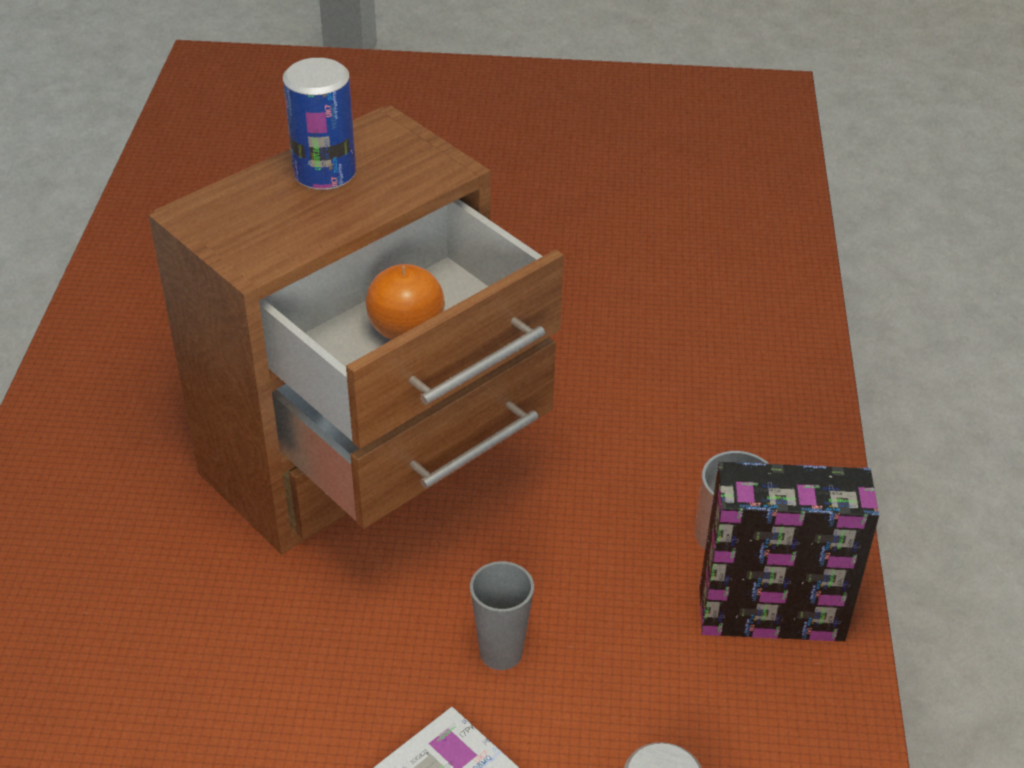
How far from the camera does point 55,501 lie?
5.647ft

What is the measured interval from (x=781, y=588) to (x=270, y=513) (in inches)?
22.08

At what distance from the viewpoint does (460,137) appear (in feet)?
7.512

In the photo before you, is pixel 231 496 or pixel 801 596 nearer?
pixel 801 596

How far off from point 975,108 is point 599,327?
201.8 cm

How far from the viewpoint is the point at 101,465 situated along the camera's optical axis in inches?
69.47

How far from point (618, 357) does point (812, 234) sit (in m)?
0.398

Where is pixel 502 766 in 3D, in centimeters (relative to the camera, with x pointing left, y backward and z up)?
(0.9, -142.6, -37.1)

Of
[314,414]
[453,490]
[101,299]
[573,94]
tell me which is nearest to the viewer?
[314,414]

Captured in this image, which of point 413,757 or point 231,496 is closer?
point 413,757

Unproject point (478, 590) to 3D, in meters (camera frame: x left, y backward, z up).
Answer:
(0.035, -1.519, -0.213)

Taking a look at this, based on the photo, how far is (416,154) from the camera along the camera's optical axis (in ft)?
5.195

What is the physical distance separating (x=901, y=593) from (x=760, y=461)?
948 millimetres

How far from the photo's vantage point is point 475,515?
171.3 cm

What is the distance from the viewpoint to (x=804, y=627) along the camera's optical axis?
1.571 meters

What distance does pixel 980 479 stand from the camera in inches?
105.57

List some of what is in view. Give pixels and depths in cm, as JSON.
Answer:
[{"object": "can", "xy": [320, 123], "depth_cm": 147.4}, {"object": "cup", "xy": [501, 625], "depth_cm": 148.9}]

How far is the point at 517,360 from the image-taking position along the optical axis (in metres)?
1.551
